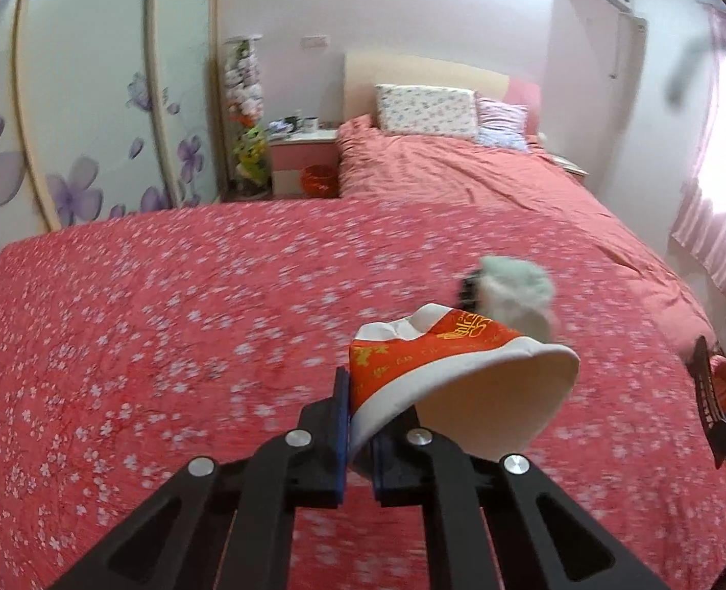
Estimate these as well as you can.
Input: Which object lies further away from the lens, the spot at 473,142 or the spot at 491,168?
Output: the spot at 473,142
Input: Which object lies further away from the lens, the spot at 309,93 or the spot at 188,235?
Output: the spot at 309,93
Input: Which object lies further away from the lens, the spot at 458,300 or the spot at 540,130?
Output: the spot at 540,130
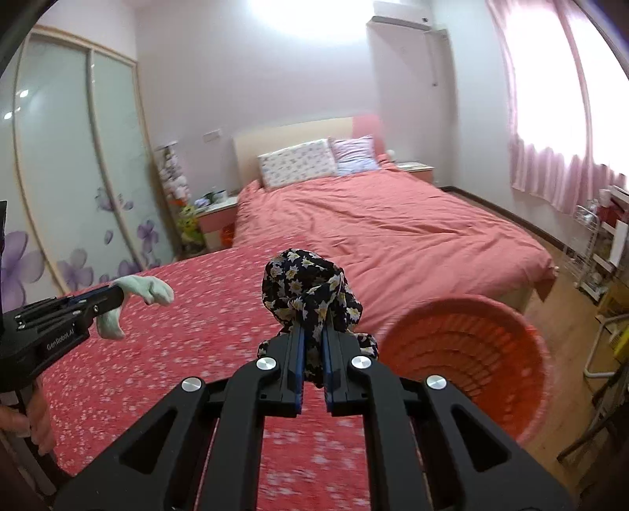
Input: Which object lies further away from the lens, the spot at 306,173 or the spot at 436,152?
Output: the spot at 436,152
Input: Which object lies further away from the lens, the spot at 429,316 or the spot at 209,190?
Output: the spot at 209,190
Input: Which object lies further away from the lens, the spot at 495,377 or the spot at 157,307?
Output: the spot at 157,307
